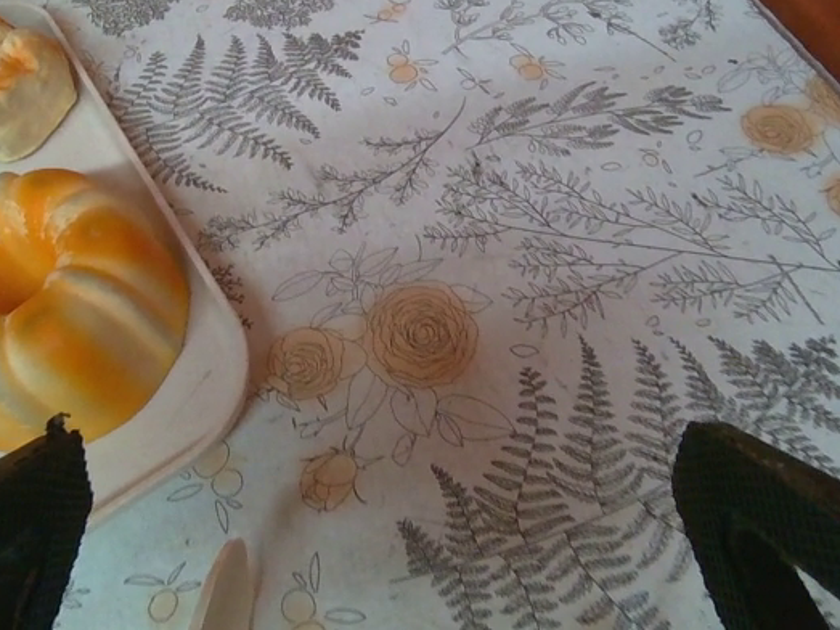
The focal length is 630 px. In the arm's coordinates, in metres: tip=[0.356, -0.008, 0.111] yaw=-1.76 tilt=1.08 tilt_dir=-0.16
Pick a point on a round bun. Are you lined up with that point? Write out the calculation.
Round bun: pixel (31, 301)
Going straight down, the gripper lands at: (400, 563)
Error right in the image ≈ -0.102 m
Error up in the image ≈ 0.062 m
Image right, in the arm's axes = (cos(yaw), sin(yaw)) = (cos(-1.76), sin(-1.76)) = (-0.188, -0.982)
Image up, in the arm's axes = (-sin(yaw), cos(yaw)) = (0.982, -0.188)
Move = error right × image right + error up × image up = -0.102 × (-0.188, -0.982) + 0.062 × (0.982, -0.188) = (0.080, 0.089) m
New position = tip + move = (0.356, -0.008) + (0.080, 0.089) = (0.436, 0.081) m
Distance to move = √(0.080² + 0.089²) = 0.120 m
Lined up (within 0.02 m)? 0.120 ≥ 0.02, so no
